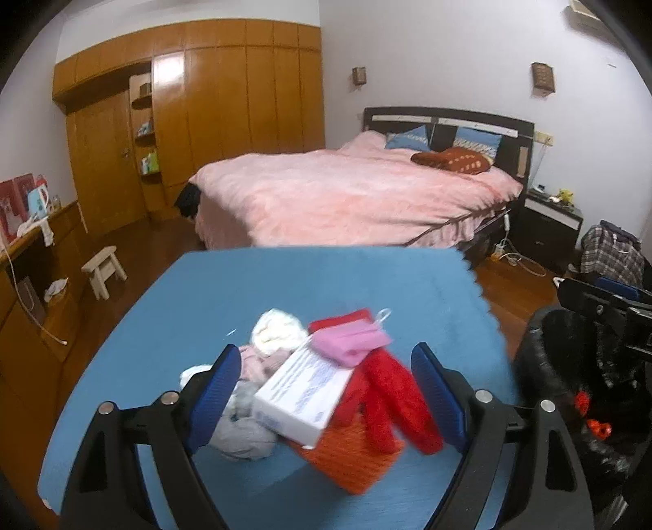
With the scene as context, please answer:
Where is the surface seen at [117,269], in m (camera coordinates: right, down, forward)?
(-1.467, -0.061, 1.299)

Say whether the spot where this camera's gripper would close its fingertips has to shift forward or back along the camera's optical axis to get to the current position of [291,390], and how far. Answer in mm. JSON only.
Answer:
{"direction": "forward", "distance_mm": 42}

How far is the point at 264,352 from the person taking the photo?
240 mm

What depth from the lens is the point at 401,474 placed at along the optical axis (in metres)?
0.150

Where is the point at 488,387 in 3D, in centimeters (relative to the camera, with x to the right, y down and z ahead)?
(17.6, 11.8, 21.0)

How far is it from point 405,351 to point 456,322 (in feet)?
0.303

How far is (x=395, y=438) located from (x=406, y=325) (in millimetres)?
152

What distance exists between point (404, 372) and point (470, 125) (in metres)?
2.267

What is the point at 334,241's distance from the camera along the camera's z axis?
1.974ft

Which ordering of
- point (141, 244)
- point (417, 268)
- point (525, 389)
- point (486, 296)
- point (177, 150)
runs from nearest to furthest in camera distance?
point (525, 389) → point (417, 268) → point (486, 296) → point (141, 244) → point (177, 150)

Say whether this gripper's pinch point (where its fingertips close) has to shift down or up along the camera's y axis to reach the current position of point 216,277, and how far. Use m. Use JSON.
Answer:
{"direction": "up", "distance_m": 0.037}

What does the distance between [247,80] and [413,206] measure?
112.93 inches

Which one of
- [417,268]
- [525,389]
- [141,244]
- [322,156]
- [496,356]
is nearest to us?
[525,389]

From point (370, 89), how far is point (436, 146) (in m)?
1.181

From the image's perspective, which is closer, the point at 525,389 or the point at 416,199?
the point at 525,389

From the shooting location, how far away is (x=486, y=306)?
328 mm

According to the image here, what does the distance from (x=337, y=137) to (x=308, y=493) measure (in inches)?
141.48

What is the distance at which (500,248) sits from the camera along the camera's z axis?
1392mm

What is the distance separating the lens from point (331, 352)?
20.3 cm

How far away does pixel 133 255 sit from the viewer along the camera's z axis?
1.704 metres

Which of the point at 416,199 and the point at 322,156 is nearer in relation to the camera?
the point at 416,199

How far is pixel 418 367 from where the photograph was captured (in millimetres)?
102

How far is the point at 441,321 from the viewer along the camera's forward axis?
30.3 centimetres

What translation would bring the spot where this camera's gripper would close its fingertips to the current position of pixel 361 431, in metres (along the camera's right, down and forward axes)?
(0.029, 0.091, 0.045)

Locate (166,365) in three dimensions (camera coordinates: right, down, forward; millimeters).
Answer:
(-197, 108, 250)

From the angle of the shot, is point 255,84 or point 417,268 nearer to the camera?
point 417,268

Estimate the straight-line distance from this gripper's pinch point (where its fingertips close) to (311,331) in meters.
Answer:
0.156
